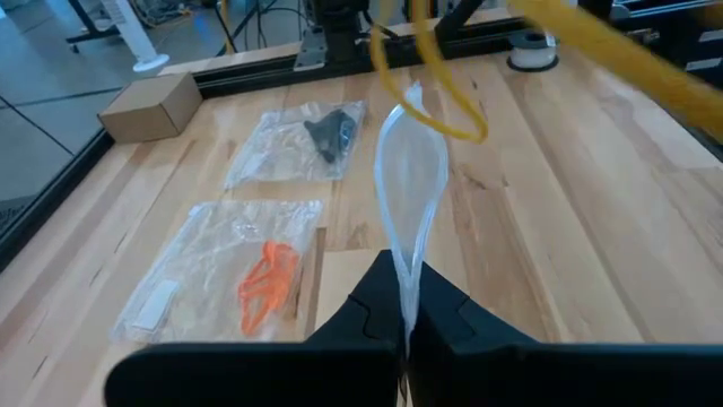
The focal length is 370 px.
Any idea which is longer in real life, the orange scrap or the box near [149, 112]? the box
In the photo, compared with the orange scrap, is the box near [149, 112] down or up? up
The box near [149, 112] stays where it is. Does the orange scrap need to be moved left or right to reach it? left
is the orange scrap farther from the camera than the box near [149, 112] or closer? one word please closer
